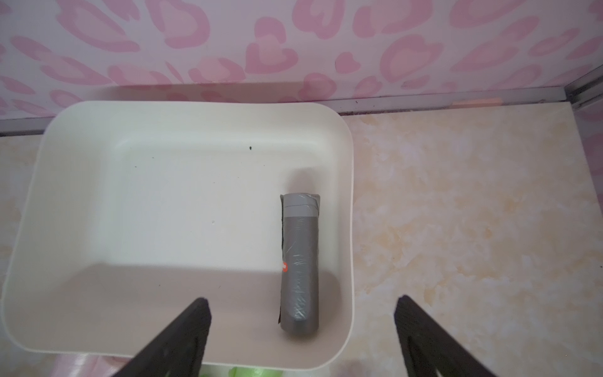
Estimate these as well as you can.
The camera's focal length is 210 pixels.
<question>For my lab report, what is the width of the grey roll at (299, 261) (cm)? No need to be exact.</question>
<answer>4 cm.</answer>
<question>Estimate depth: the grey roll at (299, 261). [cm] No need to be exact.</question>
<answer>24 cm.</answer>
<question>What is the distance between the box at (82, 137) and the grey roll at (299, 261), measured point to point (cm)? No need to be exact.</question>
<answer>31 cm.</answer>
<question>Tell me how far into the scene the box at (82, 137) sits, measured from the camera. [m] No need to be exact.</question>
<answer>0.26 m.</answer>
